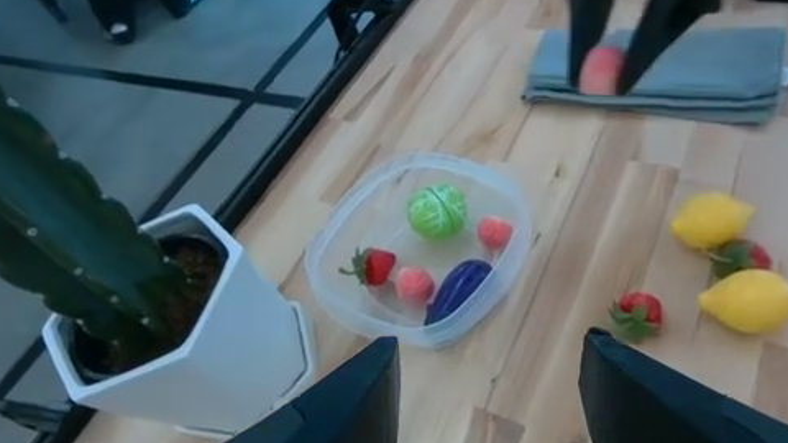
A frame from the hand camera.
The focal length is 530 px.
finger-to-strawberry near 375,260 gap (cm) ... 34.6
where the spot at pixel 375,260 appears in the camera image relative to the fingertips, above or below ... above
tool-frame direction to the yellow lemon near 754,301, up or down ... down
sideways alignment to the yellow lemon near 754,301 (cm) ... right by 19.7
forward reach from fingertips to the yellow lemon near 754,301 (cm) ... 22.2
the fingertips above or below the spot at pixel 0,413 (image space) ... above
